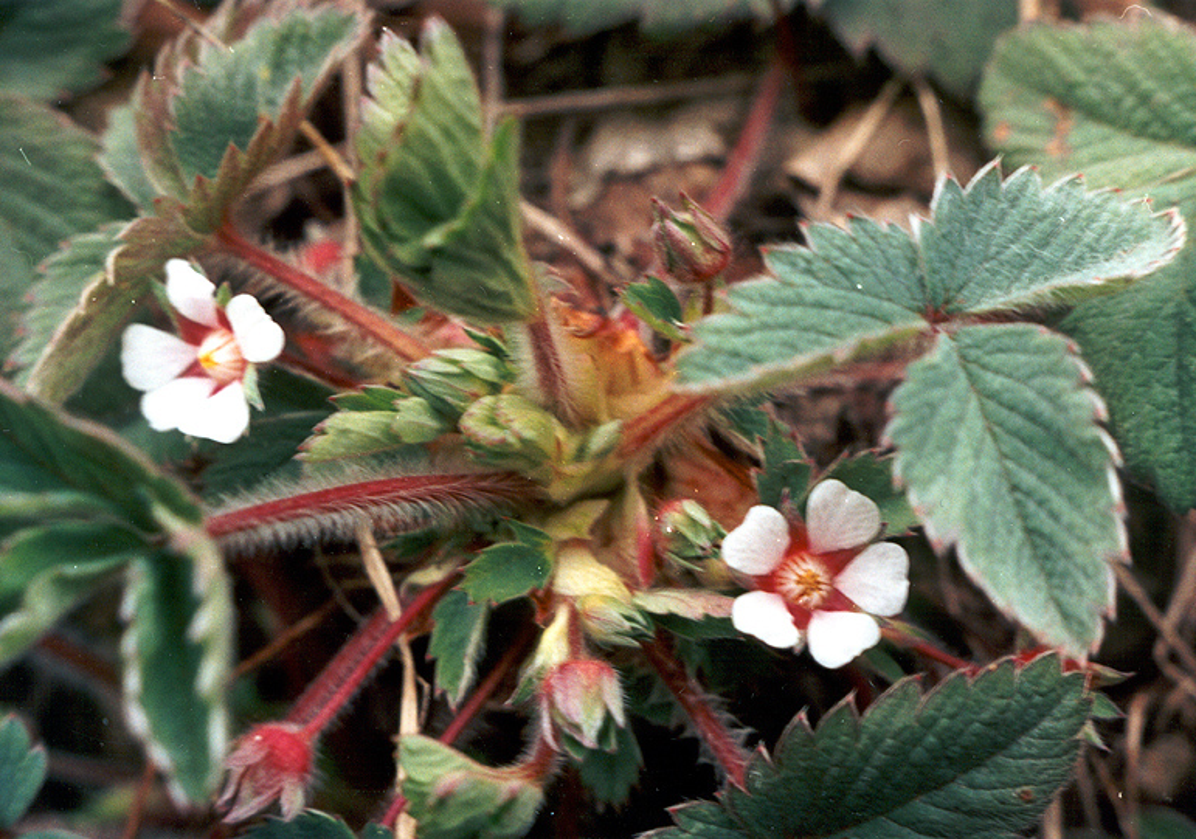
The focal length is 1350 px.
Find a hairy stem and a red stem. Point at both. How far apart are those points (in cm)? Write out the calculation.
Hairy stem: at (321, 295), depth ≈ 10.4 cm
Red stem: at (377, 497), depth ≈ 9.2 cm
Gap across the image ≈ 1.6 cm
Depth gap = 10.4 - 9.2 = 1.2 cm
Distance = √(gap across the image² + depth gap²) = √(1.6² + 1.2²) = 2.0 cm
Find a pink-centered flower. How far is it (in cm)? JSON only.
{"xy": [818, 576], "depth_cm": 9.4}
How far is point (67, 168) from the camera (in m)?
0.120
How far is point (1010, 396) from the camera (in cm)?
8.6
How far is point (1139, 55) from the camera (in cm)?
11.3
